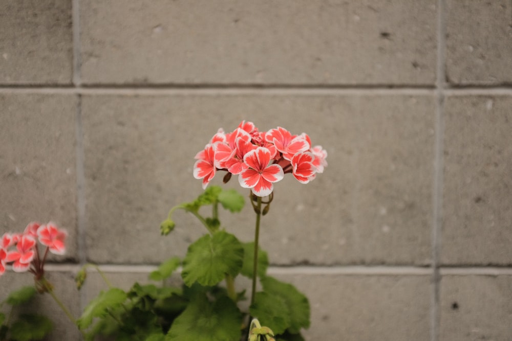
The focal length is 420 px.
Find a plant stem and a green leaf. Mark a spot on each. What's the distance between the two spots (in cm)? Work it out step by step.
Plant stem: at (256, 247), depth ≈ 36.9 cm
Green leaf: at (212, 259), depth ≈ 35.9 cm
Offset in the image plane ≈ 3.8 cm
Depth offset = 36.9 - 35.9 = 1.0 cm
Distance = √(offset in the image plane² + depth offset²) = √(3.8² + 1.0²) = 3.9 cm
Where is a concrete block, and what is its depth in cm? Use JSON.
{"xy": [299, 213], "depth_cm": 49.1}
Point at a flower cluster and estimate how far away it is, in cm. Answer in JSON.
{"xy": [259, 157], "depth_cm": 31.6}
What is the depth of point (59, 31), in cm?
48.3
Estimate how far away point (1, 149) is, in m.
0.49
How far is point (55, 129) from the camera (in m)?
0.48
